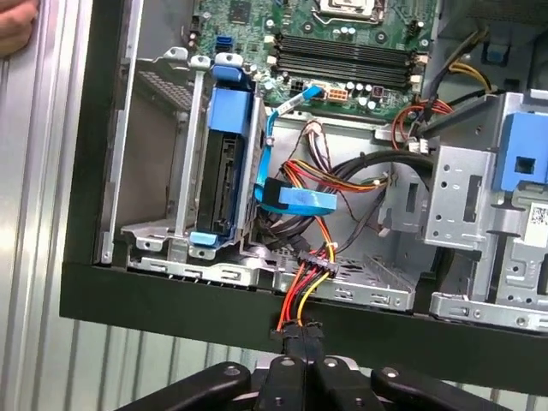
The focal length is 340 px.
(1) Estimate how far from the lens the surface at [497, 129] is. A rough figure will do.
Solution: Close to 0.20m.
(2) Estimate how far from the lens the surface at [364, 273] is. A rough figure will do.
Solution: Close to 0.30m.
(3) Estimate how far from the lens the surface at [185, 225] is. A rough figure will do.
Solution: Close to 0.22m.
